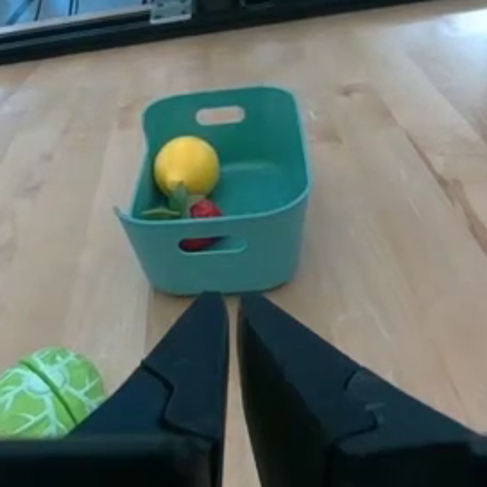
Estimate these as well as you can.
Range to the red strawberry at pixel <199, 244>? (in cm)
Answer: About 30.0 cm from the camera.
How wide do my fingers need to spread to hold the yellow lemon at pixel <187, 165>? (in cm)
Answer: Maybe 4.3 cm.
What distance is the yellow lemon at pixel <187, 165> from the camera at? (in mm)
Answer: Estimated at 375 mm.
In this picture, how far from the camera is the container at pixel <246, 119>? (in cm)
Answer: About 40.5 cm.
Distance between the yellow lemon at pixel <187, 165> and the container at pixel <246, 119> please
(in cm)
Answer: I get 6.3 cm.
